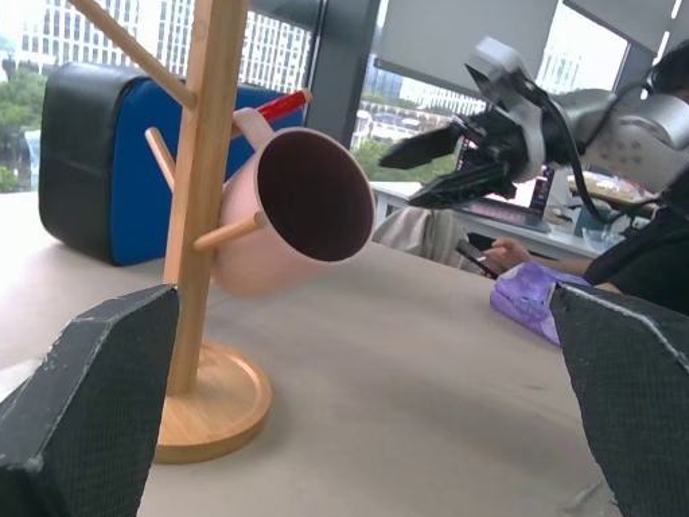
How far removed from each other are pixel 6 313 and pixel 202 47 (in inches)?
9.77

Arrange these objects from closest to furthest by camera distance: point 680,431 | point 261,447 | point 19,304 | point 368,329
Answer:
point 680,431 → point 261,447 → point 19,304 → point 368,329

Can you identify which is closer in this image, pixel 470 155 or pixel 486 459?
pixel 486 459

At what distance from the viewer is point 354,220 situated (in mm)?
334

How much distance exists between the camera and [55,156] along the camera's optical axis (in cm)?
47.1

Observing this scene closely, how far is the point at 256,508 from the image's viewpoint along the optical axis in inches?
9.71

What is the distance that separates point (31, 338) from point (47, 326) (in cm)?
2.2

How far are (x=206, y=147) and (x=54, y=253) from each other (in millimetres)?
307

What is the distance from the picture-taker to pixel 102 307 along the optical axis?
7.9 centimetres

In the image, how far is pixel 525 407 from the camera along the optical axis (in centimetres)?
40.7

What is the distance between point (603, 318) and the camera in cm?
8.7

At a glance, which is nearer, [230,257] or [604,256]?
[230,257]

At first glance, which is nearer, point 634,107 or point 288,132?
point 288,132

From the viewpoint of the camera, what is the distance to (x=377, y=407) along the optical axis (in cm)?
36.1

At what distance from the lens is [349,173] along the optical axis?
32.3cm

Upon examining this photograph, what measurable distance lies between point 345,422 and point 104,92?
334 mm

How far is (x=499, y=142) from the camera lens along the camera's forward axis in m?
0.431

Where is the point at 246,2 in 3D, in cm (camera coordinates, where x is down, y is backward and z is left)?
(-12.3, -25.6, 4.7)

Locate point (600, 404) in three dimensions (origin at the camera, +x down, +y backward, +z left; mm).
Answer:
(22, -83, -39)

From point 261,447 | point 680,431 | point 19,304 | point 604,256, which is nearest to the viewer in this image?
point 680,431

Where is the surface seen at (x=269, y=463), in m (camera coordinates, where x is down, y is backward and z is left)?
(0.109, -0.280, 0.039)

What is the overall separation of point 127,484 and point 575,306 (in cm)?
7.8

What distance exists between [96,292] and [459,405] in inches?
11.74
